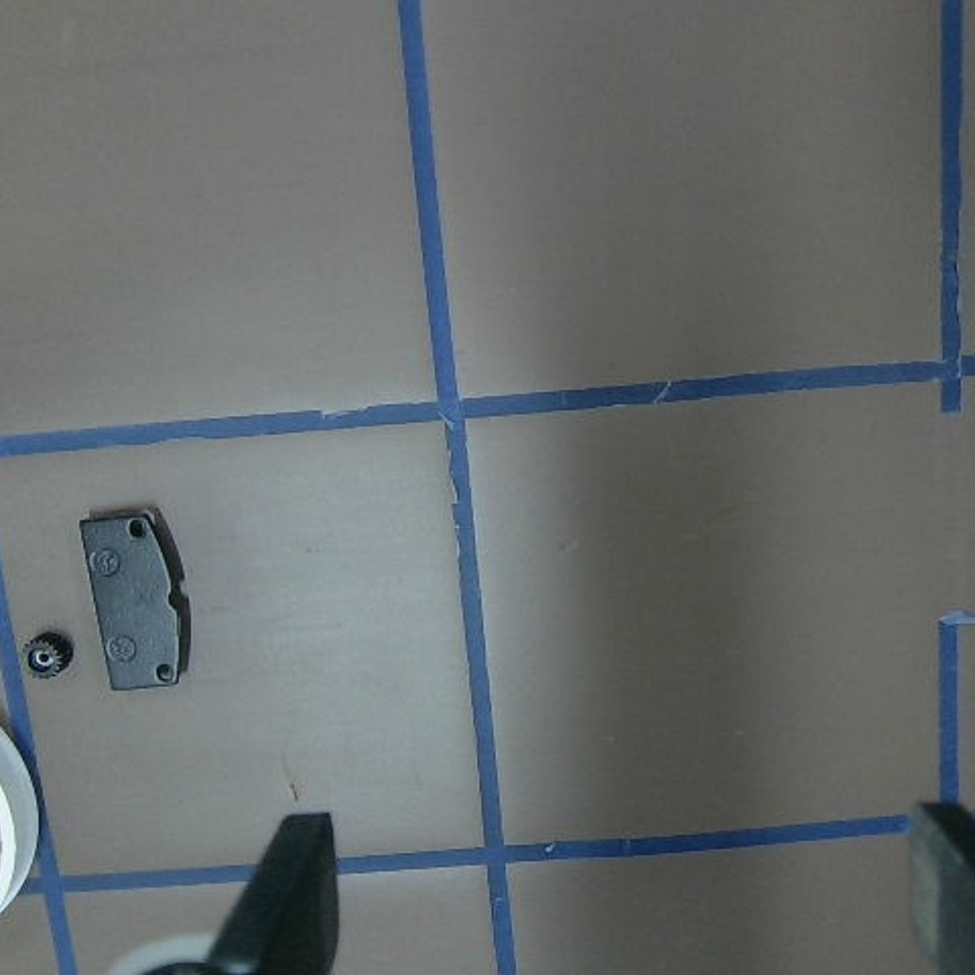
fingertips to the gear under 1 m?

yes

